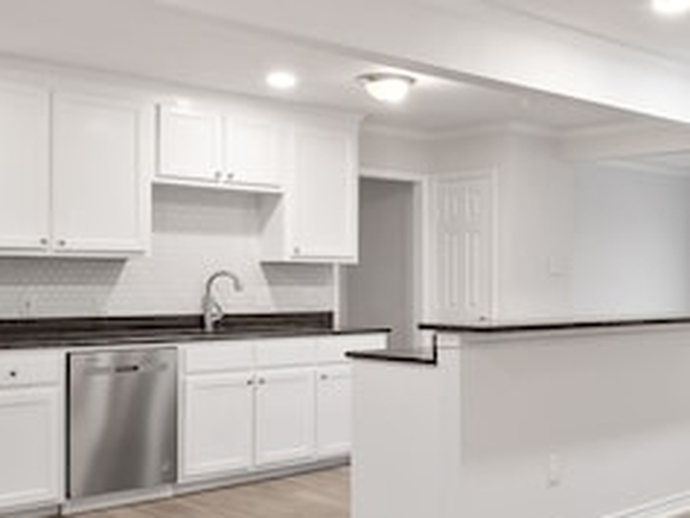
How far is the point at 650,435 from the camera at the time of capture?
4798 mm

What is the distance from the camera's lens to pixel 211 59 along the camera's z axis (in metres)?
5.33

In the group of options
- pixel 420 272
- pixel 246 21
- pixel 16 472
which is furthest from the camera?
pixel 420 272

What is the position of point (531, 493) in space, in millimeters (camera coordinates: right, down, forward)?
(838, 1050, 4192)

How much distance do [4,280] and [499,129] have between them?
349cm

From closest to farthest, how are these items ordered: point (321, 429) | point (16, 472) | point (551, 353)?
point (551, 353), point (16, 472), point (321, 429)

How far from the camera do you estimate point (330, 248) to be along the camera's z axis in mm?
6792

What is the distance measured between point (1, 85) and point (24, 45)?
35 centimetres

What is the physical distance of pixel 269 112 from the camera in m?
6.47

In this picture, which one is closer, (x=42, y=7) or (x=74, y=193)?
(x=42, y=7)

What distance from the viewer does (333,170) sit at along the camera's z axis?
22.2ft

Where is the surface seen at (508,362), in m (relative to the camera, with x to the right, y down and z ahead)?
(0.72, 0.45, 4.11)

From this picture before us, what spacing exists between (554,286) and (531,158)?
1055mm

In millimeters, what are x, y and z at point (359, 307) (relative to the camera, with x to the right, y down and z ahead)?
(166, 426, 8567)

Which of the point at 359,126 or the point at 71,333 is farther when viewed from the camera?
the point at 359,126

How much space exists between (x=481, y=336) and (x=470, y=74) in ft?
3.77

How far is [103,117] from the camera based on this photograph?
229 inches

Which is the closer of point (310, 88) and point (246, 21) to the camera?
point (246, 21)

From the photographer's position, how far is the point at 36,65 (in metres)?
5.61

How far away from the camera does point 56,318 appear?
5974 mm

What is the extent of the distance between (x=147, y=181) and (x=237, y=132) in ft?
2.29

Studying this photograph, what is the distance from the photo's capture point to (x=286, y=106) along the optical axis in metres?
6.55

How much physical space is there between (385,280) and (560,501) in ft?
13.8
